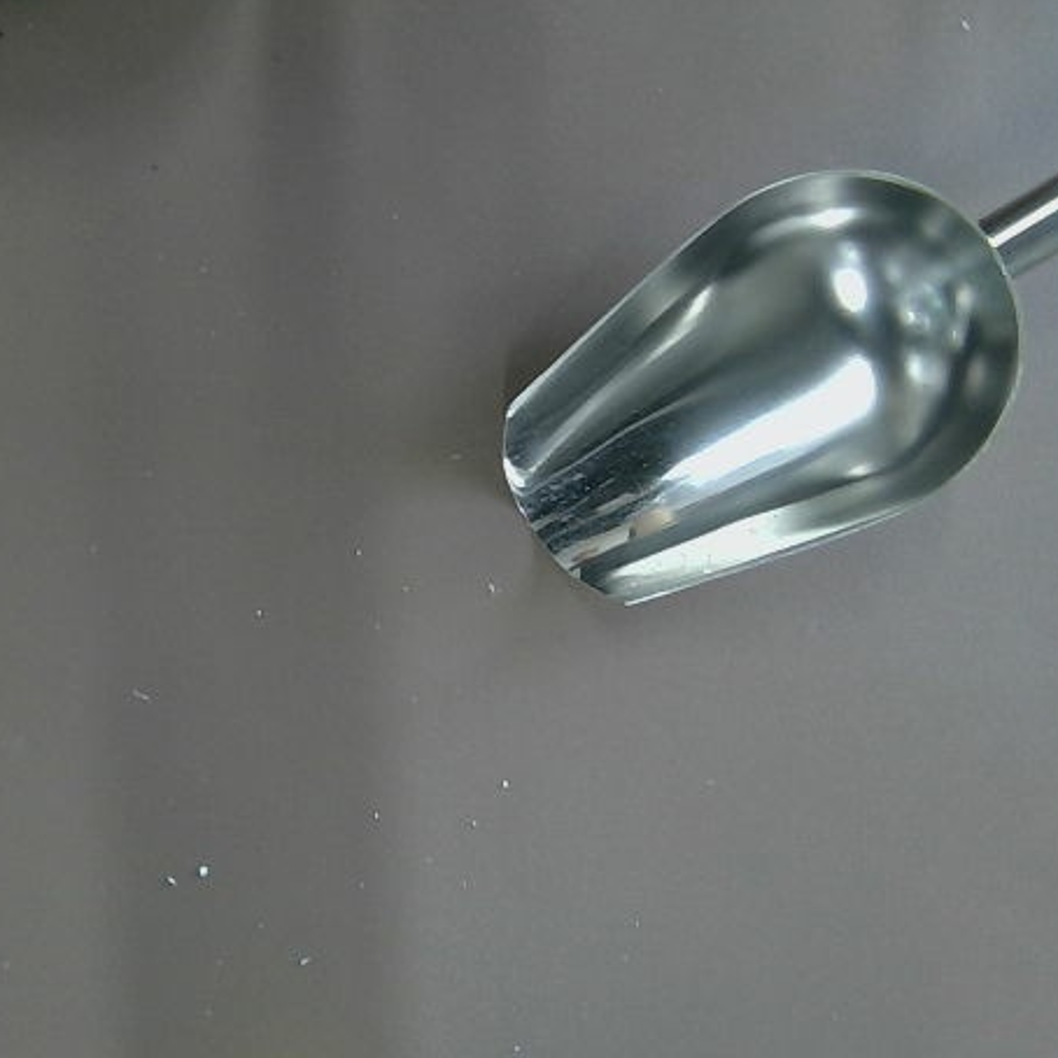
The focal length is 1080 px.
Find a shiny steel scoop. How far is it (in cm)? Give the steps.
Location: (758, 383)
Edges: (772, 186), (974, 456)
Size in pixels = √((974 − 772)² + (456 − 186)²) = 337 px
Actual size ≈ 9.3 cm
Depth = focal length × actual size ÷ size in pixels = 1080 × 9.3 ÷ 337 = 29.8 cm
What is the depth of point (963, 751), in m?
0.34
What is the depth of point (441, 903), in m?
0.35
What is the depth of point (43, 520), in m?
0.35
